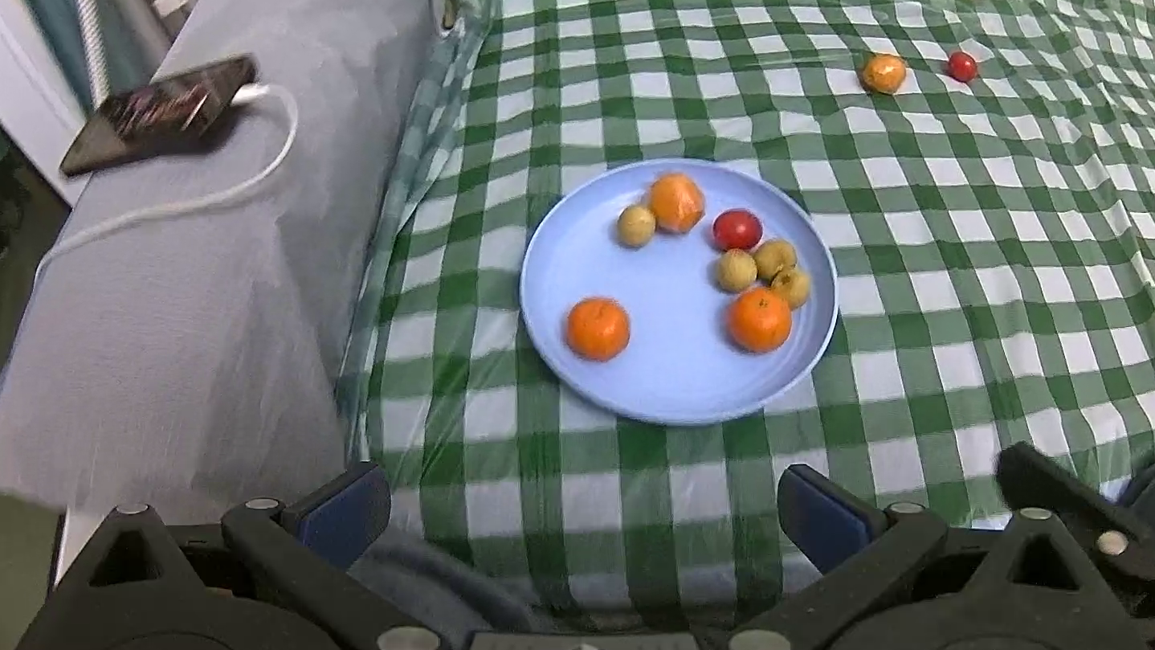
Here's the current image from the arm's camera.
To shift a zoomed-in viewing window from the orange fruit at column 597, row 329 over to the black phone, would the window move right or left?
left

Which side edge, right or left, could the black phone reach only after the longer sideways trip?
right

